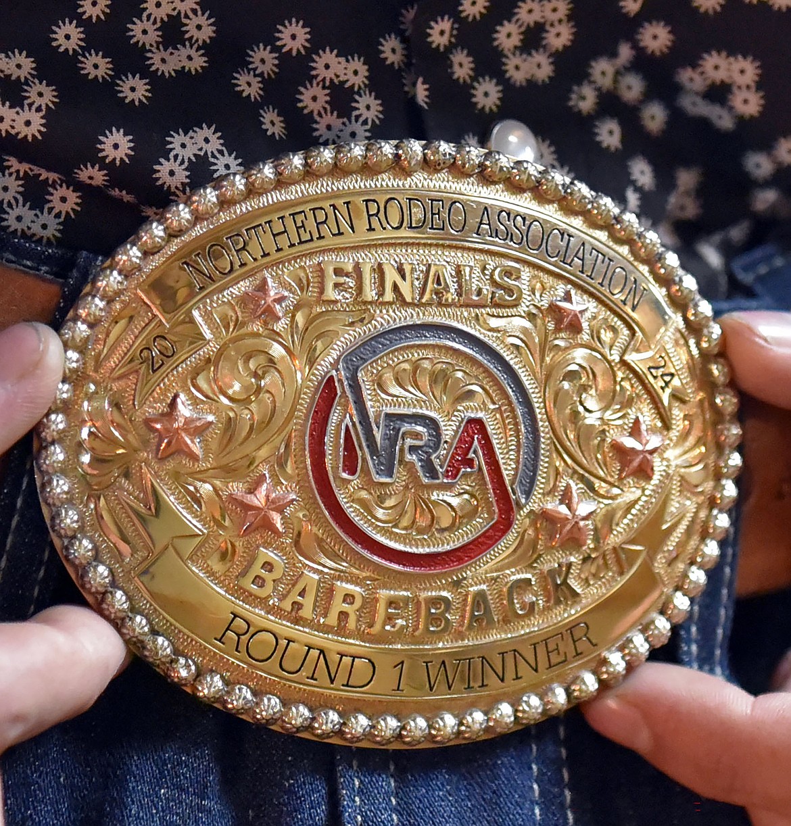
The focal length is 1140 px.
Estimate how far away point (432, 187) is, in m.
0.181
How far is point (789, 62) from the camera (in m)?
0.199
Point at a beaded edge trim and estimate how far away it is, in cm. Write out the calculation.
Pixel: (378, 164)
Edge pixels: (40, 487), (735, 397)
Size in the image = √((735 - 40)² + (487 - 397)²) = 701 px
Actual size ≈ 10.9 cm
Depth = focal length · actual size / size in the image = 1140 · 10.9 / 701 = 17.7 cm
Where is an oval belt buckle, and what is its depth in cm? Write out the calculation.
Pixel: (393, 443)
Edge pixels: (41, 447), (735, 438)
Size in the image = √((735 - 41)² + (447 - 438)²) = 694 px
Actual size ≈ 10.9 cm
Depth = focal length · actual size / size in the image = 1140 · 10.9 / 694 = 17.9 cm
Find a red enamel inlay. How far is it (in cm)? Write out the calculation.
Pixel: (455, 466)
Edge pixels: (307, 453), (511, 527)
Size in the image = √((511 - 307)² + (527 - 453)²) = 217 px
Actual size ≈ 3.4 cm
Depth = focal length · actual size / size in the image = 1140 · 3.4 / 217 = 17.9 cm
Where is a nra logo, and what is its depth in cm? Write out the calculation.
Pixel: (419, 443)
Edge pixels: (318, 401), (531, 493)
Size in the image = √((531 - 318)² + (493 - 401)²) = 232 px
Actual size ≈ 3.6 cm
Depth = focal length · actual size / size in the image = 1140 · 3.6 / 232 = 17.7 cm
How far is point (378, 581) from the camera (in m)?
0.178
